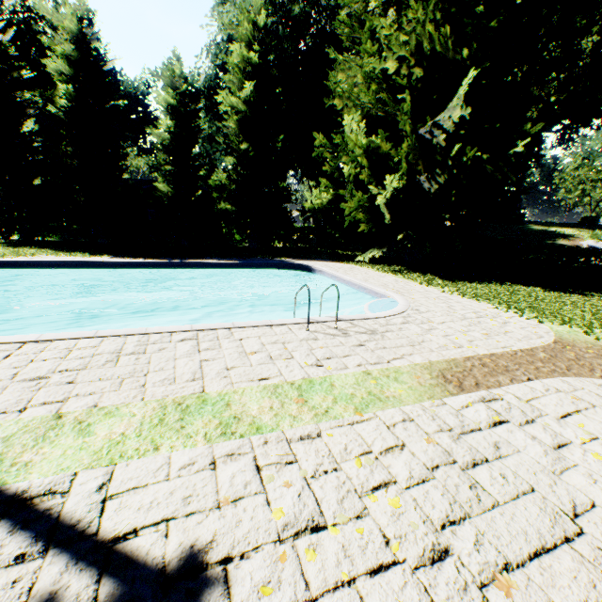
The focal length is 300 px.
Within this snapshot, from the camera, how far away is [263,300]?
16766mm

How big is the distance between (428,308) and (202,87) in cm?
3256

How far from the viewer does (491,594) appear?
1.92 metres

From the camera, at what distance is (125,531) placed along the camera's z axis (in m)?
2.17

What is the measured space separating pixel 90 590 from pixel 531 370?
20.6ft

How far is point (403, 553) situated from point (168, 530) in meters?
1.70

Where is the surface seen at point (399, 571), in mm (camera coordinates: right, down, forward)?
(661, 1818, 2023)

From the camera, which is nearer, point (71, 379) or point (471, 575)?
point (471, 575)

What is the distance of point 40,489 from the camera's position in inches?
96.8

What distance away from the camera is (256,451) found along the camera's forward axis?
3006mm

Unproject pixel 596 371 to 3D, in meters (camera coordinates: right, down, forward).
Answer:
(5.23, 1.24, 5.32)

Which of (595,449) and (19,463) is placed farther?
(595,449)

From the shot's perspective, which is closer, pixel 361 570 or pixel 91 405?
pixel 361 570

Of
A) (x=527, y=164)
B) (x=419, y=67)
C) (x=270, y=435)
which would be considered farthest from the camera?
(x=527, y=164)

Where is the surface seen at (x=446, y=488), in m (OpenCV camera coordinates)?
(1.30, 1.68, 2.70)

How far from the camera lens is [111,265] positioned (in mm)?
13977

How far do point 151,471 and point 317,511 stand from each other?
150 cm

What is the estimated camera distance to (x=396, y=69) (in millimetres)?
15453

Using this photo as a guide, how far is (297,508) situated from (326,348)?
3.30 metres

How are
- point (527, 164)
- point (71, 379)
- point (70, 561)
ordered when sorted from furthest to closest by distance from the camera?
1. point (527, 164)
2. point (71, 379)
3. point (70, 561)

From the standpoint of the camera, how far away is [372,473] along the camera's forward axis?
111 inches

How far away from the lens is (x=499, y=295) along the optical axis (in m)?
11.1

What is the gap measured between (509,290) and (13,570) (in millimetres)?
14865
